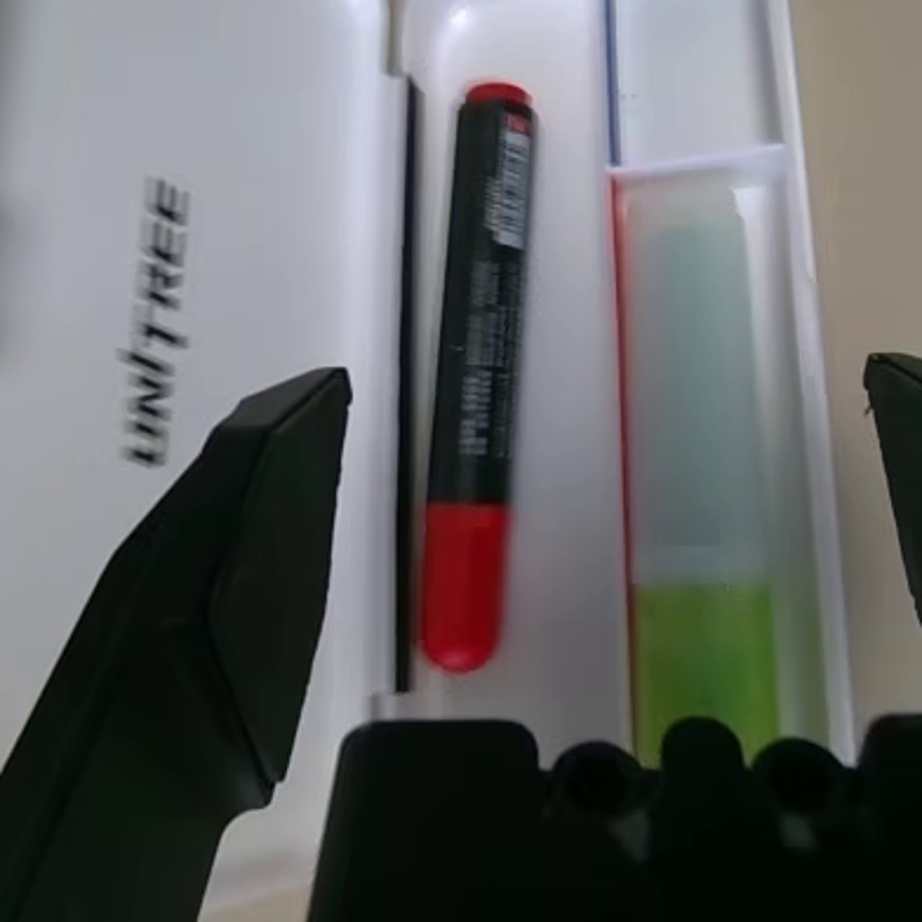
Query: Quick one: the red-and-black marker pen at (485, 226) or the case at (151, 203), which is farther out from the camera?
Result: I think the red-and-black marker pen.
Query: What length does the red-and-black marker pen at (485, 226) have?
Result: around 12.5 cm
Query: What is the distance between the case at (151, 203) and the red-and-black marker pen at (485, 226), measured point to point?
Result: Around 6.6 cm.
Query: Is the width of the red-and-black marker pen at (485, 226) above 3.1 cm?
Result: No.
